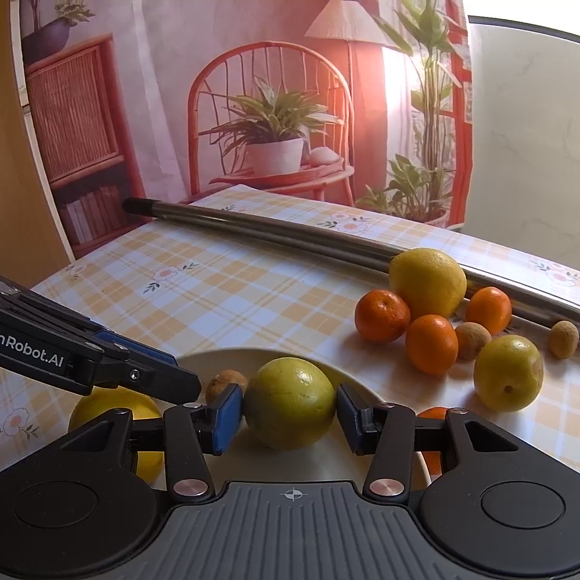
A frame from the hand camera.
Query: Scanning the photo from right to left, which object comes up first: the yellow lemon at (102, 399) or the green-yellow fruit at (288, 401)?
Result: The green-yellow fruit.
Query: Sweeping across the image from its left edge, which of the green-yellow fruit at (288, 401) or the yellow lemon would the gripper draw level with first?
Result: The yellow lemon.
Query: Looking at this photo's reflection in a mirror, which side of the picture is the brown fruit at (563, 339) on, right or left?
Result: Left.
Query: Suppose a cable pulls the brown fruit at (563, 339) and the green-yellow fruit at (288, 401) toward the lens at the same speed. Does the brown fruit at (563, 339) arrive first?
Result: No.
